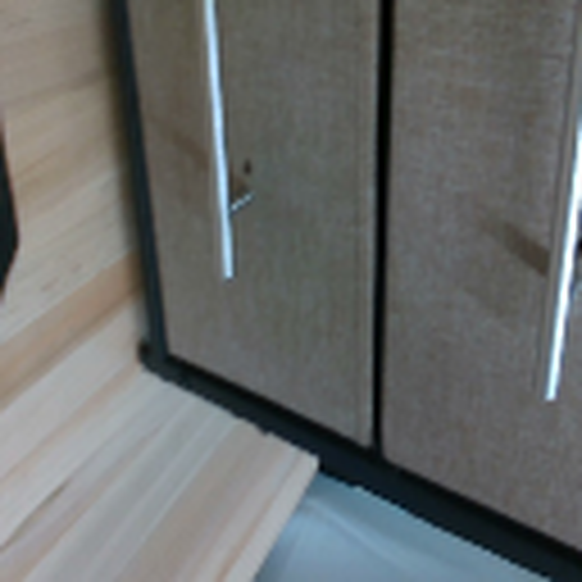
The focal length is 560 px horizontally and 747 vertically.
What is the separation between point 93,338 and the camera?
1.622 ft

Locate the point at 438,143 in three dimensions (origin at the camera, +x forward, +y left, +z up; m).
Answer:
(0.317, -0.083, 0.062)

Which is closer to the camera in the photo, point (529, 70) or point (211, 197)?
point (529, 70)

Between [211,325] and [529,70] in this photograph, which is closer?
[529,70]

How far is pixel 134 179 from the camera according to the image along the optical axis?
0.48 metres

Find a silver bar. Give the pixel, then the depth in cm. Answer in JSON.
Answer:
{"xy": [220, 138], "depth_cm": 40.5}

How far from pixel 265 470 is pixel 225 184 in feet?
1.49

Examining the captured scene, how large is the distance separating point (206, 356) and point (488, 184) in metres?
0.28

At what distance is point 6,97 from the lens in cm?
40.2

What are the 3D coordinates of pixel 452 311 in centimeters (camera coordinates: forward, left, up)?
(34.3, -9.8, -1.0)

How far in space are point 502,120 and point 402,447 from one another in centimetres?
18.6

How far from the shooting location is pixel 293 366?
1.445 feet

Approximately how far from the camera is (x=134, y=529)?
1.865ft

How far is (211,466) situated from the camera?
0.67m

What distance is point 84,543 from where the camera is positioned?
51.3 centimetres

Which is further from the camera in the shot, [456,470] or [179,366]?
[179,366]

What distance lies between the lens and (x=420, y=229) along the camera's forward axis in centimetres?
33.9

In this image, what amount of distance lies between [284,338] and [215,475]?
0.976 feet
